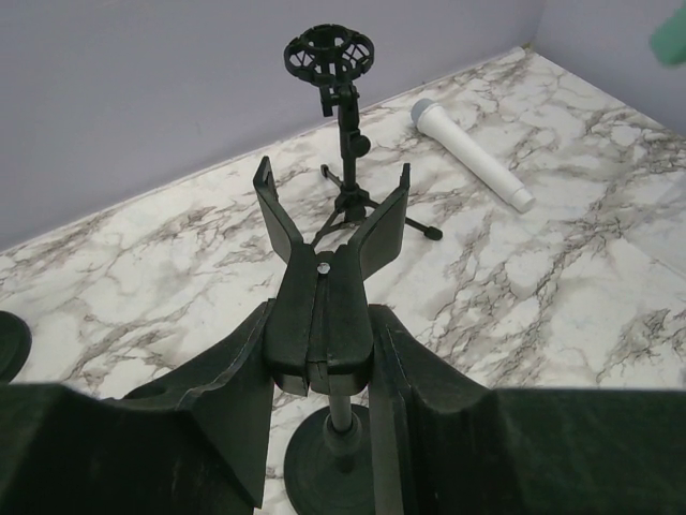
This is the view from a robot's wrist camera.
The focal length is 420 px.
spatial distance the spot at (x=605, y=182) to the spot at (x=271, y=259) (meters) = 0.472
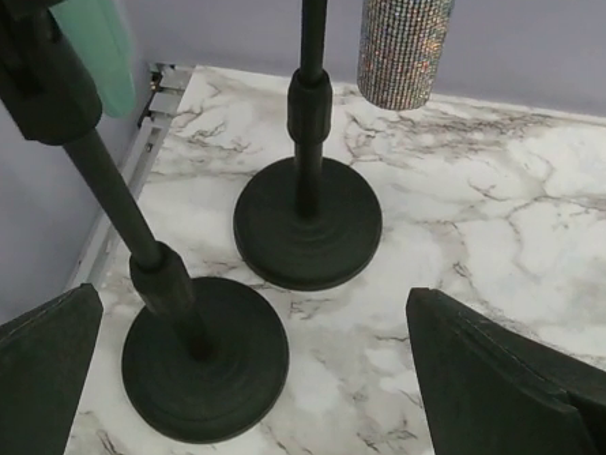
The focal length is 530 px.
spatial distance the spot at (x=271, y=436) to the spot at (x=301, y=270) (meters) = 0.111
